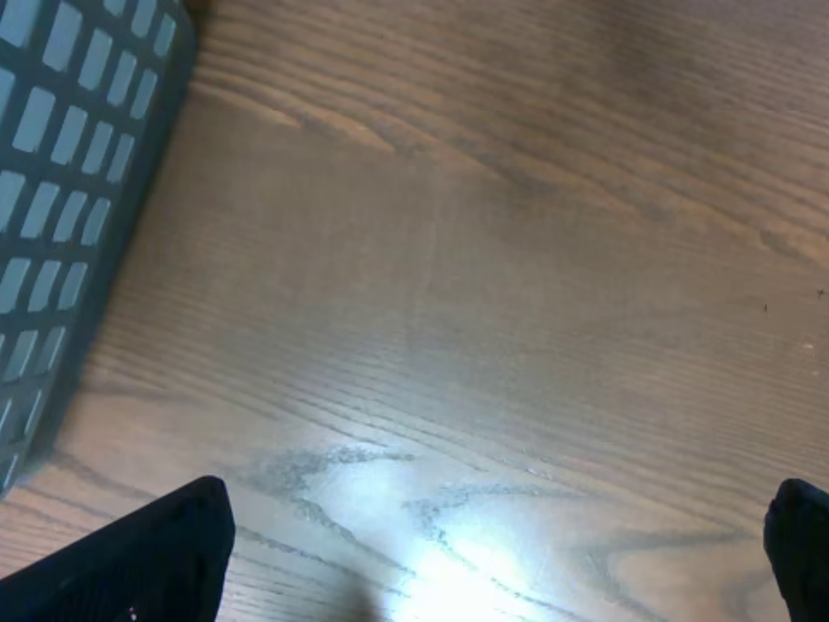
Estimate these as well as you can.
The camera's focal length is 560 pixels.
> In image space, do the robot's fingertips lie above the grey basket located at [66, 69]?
No.
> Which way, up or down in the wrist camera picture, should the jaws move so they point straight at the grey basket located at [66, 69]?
Up.
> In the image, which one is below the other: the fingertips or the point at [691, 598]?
The point at [691, 598].
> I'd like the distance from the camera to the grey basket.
237mm.
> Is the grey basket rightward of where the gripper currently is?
No.
